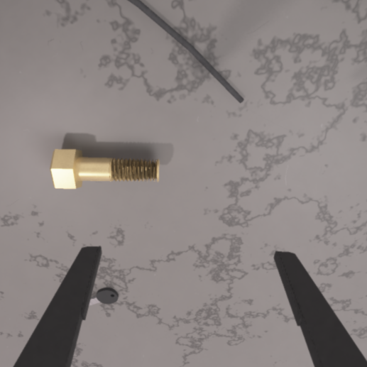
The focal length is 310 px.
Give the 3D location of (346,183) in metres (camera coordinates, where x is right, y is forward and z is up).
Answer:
(0.119, 0.237, 0.000)

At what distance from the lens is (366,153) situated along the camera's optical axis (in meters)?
0.22

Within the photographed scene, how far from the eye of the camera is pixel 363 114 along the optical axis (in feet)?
0.68

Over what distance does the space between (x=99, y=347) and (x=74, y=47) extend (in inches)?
12.40

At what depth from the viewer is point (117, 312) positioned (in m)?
0.31

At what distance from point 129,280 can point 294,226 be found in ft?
0.50

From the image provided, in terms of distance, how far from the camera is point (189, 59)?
0.18m

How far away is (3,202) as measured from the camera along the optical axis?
9.18 inches

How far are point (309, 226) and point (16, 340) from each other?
1.070ft

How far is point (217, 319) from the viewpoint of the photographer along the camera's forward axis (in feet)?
1.07

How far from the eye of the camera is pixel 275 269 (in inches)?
11.26

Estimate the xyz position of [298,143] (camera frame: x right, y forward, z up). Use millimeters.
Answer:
(77, 217, 27)

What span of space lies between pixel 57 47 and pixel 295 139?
0.16 meters

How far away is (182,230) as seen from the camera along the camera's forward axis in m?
0.26

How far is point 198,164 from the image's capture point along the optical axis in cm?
22.2

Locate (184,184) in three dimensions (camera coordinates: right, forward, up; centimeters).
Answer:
(0.1, 23.2, -0.1)
